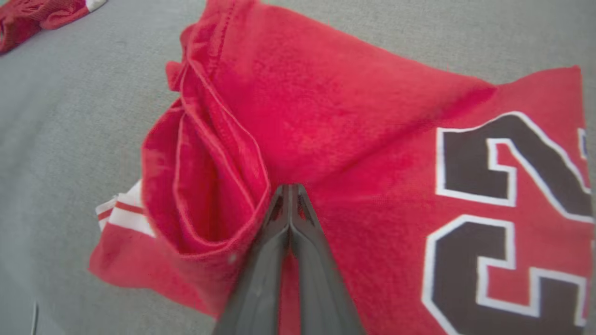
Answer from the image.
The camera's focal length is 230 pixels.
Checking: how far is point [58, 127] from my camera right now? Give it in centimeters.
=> Roughly 19.5 centimeters.
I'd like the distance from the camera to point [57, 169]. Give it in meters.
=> Roughly 0.177 meters.
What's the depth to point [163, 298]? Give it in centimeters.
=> Roughly 12.7 centimeters.
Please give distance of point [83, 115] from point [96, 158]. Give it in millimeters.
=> Roughly 56 millimeters.
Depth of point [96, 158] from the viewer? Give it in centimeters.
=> Roughly 17.1 centimeters.
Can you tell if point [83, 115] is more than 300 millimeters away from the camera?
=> Nope.
